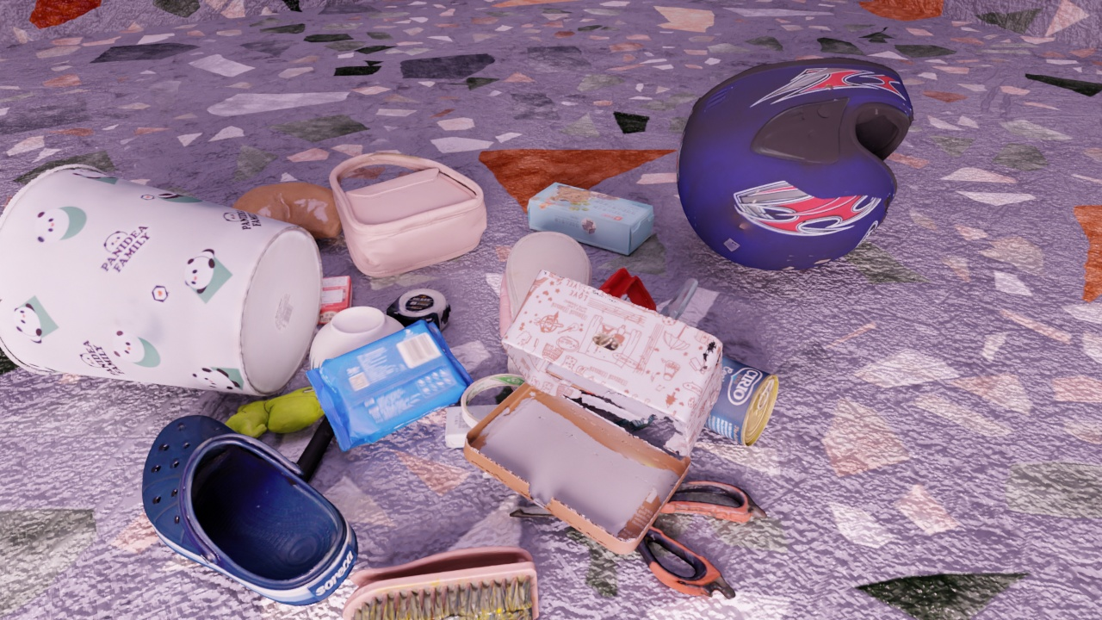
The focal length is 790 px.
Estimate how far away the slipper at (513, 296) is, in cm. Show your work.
Edge pixels: (588, 256), (508, 368)
Real span parallel to the image plane ≈ 16.2 cm
Apparent span = √((588 − 508)² + (368 − 256)²) = 138 px
Distance from the camera = focal length × real span ÷ apparent span = 790 × 16.2 ÷ 138 = 92.7 cm
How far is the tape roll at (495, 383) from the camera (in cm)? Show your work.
Edge pixels: (467, 425), (522, 376)
Real span parallel to the image plane ≈ 7.3 cm
Apparent span = √((522 − 467)² + (425 − 376)²) = 74 px
Distance from the camera = focal length × real span ÷ apparent span = 790 × 7.3 ÷ 74 = 77.9 cm
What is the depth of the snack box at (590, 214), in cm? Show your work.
Edge pixels: (528, 203), (653, 233)
Real span parallel to the image plane ≈ 18.8 cm
Apparent span = √((653 − 528)² + (233 − 203)²) = 129 px
Distance from the camera = focal length × real span ÷ apparent span = 790 × 18.8 ÷ 129 = 115.1 cm
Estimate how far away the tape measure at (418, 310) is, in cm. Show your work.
Edge pixels: (386, 308), (449, 317)
Real span parallel to the image plane ≈ 7.7 cm
Apparent span = √((449 − 386)² + (317 − 308)²) = 64 px
Distance from the camera = focal length × real span ÷ apparent span = 790 × 7.7 ÷ 64 = 95.0 cm
